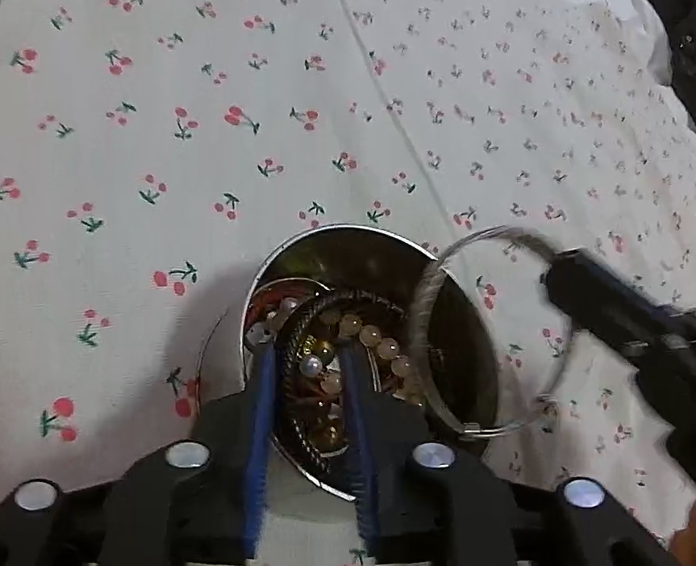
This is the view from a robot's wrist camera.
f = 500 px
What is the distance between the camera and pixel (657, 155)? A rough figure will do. 44 cm
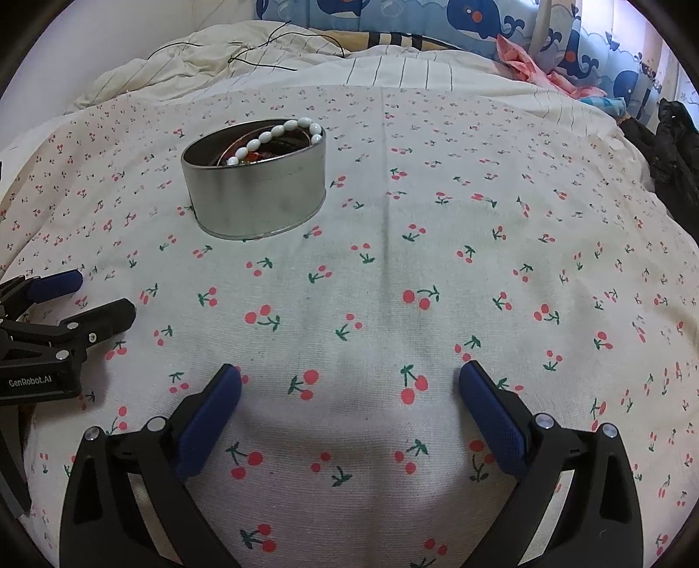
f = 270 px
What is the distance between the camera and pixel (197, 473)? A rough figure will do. 6 cm
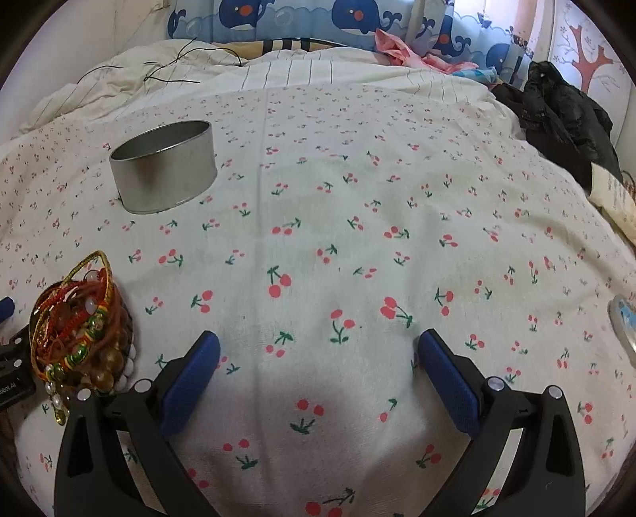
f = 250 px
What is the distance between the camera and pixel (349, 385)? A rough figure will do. 10 cm
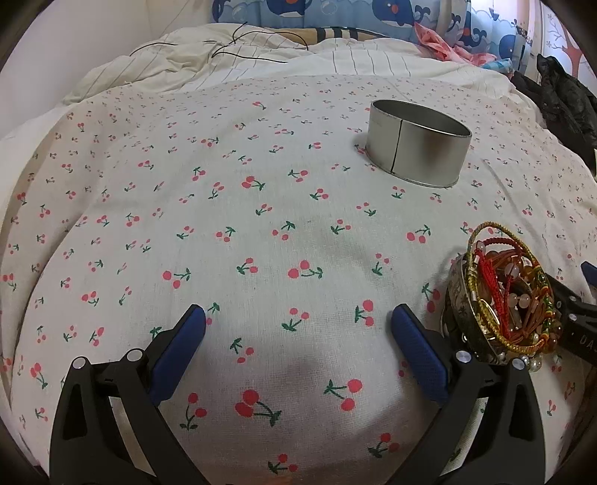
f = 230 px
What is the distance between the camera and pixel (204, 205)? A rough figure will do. 16 cm
